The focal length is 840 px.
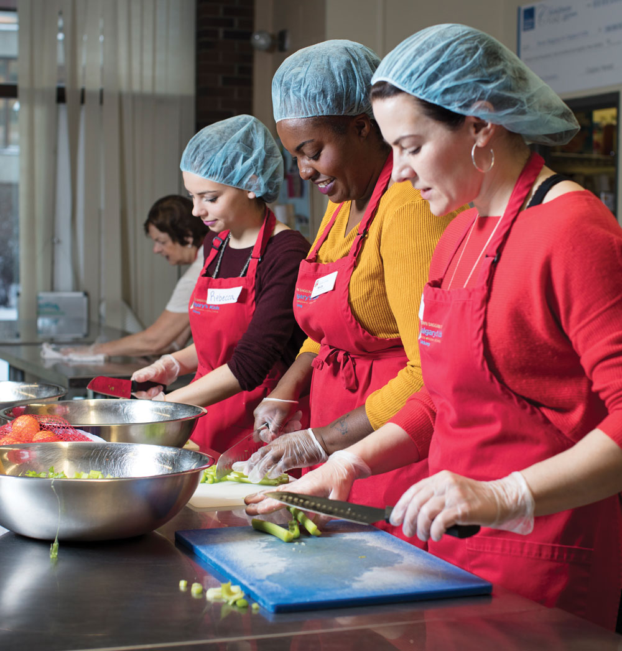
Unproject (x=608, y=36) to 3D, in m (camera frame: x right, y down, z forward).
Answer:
(1.43, -1.38, 4.04)

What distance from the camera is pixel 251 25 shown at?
19.3 feet

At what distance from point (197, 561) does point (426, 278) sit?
665 millimetres

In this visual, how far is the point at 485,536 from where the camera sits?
1.25 meters

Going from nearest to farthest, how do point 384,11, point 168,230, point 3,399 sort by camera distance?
point 3,399 < point 168,230 < point 384,11

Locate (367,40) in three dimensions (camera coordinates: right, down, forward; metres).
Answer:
(0.33, -1.69, 5.00)

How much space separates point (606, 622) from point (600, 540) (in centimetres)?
14

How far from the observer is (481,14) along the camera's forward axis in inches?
191

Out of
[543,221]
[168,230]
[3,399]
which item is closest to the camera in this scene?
[543,221]

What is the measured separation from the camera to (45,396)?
6.66 ft

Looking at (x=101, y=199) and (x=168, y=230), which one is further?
(x=101, y=199)

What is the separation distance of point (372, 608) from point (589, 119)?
3.77 metres

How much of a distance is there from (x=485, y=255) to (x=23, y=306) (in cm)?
490

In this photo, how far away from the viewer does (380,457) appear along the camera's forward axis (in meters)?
1.45

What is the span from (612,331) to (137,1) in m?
5.38

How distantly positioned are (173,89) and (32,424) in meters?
4.73

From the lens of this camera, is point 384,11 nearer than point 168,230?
No

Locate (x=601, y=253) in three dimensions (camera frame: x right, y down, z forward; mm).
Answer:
(385, -95, 1117)

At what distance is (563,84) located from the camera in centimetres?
436

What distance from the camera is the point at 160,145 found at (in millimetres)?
5844

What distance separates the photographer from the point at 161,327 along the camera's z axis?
379 cm

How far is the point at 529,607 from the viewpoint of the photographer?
1028 mm

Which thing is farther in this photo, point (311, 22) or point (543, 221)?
point (311, 22)
